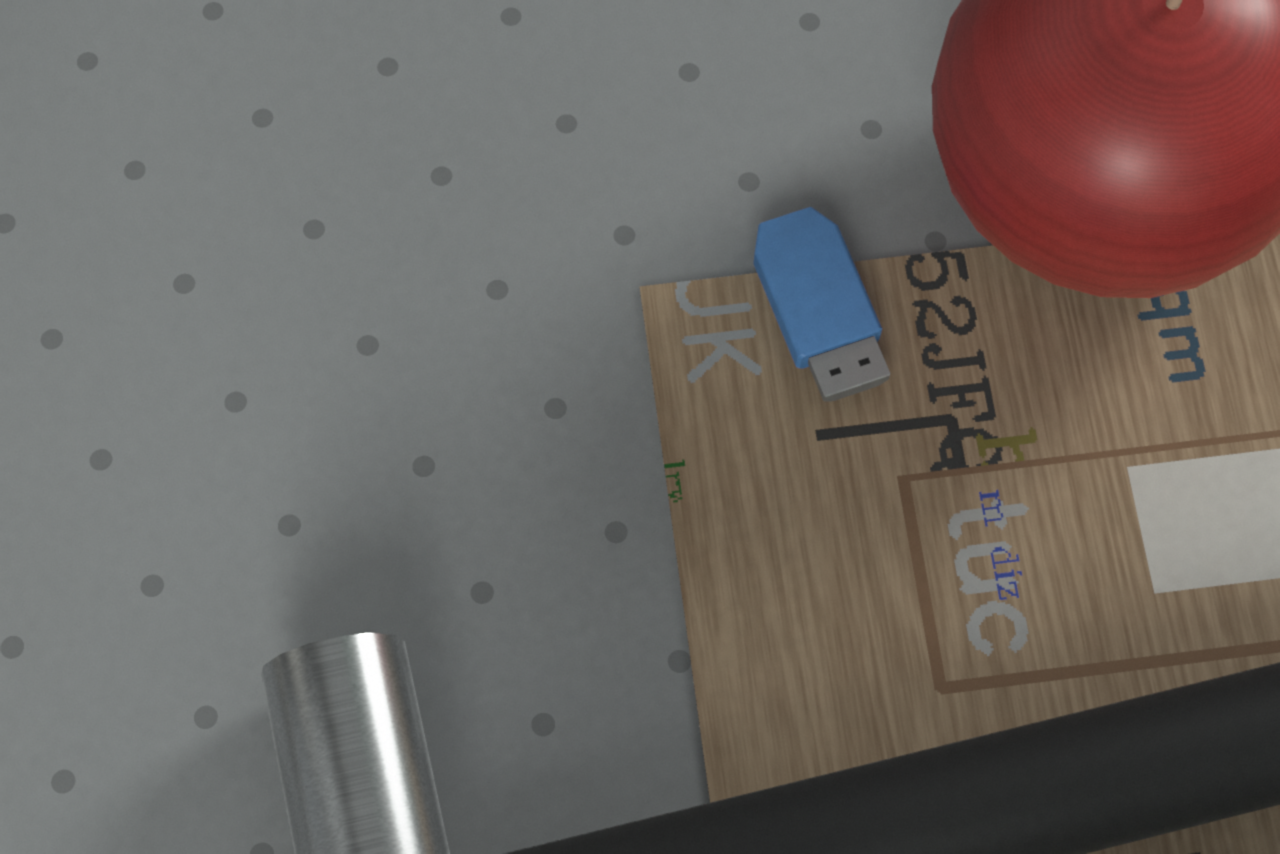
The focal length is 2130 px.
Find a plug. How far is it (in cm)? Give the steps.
Location: (820, 303)
Edge pixels: (784, 215), (857, 392)
Size in the image = √((857 - 784)² + (392 - 215)²) = 191 px
Physical size ≈ 4.0 cm
Depth = focal length · physical size / size in the image = 2130 · 4.0 / 191 = 44.6 cm
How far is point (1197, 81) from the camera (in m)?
0.372
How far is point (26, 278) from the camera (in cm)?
43.5
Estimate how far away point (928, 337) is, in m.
0.429
